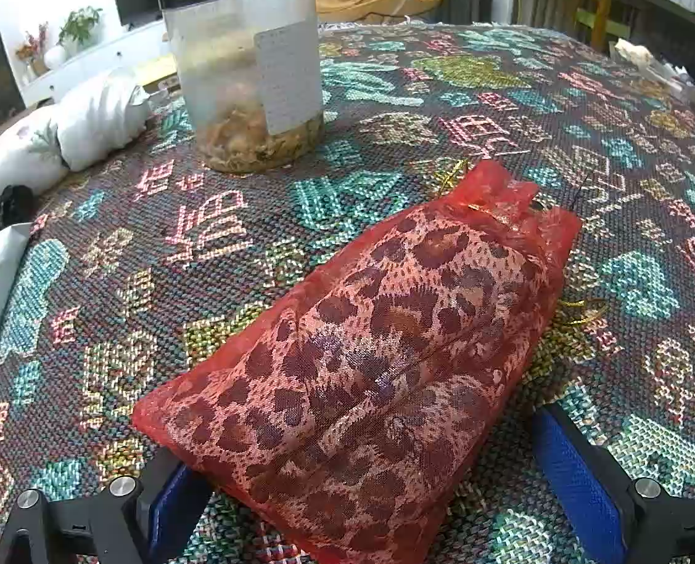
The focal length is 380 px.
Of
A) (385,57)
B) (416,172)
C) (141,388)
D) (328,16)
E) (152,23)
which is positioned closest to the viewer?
(141,388)

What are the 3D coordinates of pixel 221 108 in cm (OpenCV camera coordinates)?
(-6.9, -9.4, 18.3)

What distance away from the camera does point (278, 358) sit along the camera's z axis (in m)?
0.083

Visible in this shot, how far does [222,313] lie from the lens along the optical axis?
0.143 metres

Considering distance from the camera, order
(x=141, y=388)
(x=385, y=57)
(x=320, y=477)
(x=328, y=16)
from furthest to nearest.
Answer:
(x=328, y=16) → (x=385, y=57) → (x=141, y=388) → (x=320, y=477)

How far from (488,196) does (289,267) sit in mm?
83

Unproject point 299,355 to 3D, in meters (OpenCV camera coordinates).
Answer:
(-0.011, 0.016, 0.082)

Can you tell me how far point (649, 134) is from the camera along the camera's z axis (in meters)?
0.230

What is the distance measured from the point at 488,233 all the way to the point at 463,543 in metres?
0.086

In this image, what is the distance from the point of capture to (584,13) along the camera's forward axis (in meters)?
1.321

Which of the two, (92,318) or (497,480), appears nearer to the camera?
(497,480)

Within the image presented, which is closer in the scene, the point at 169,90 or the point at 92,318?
the point at 92,318

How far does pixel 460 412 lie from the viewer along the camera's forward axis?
3.15 inches

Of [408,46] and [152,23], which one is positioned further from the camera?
[152,23]

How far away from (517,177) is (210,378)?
180 mm

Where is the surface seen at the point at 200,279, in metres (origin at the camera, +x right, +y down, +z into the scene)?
(-0.063, -0.001, 0.155)

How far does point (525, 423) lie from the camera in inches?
4.05

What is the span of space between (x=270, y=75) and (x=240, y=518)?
0.190 m

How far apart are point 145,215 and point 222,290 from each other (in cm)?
8.7

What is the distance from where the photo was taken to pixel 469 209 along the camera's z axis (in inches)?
4.09

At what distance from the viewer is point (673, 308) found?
125mm

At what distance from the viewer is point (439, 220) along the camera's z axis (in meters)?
0.098

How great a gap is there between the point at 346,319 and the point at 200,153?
0.637 ft
